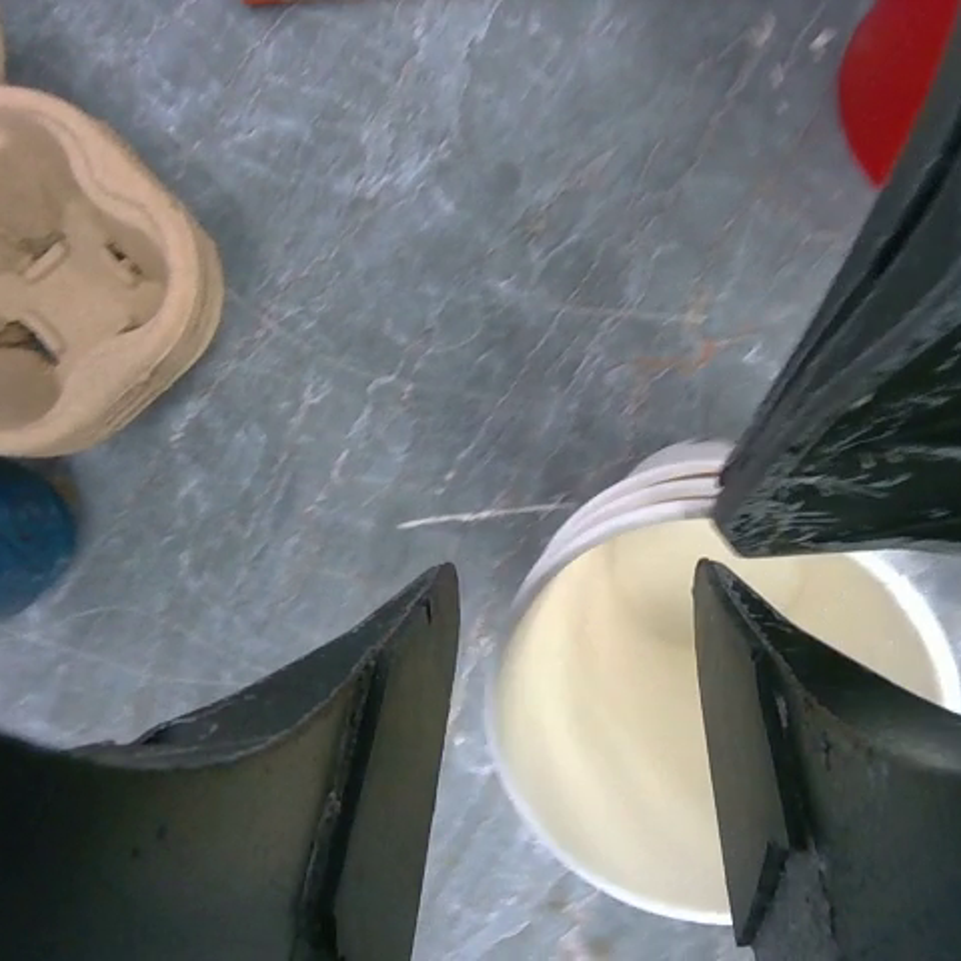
Q1. Work out how far the gripper fingertips are from the brown pulp cup carrier.
(a) 0.250 meters
(b) 0.055 meters
(c) 0.118 meters
A1. (a) 0.250 meters

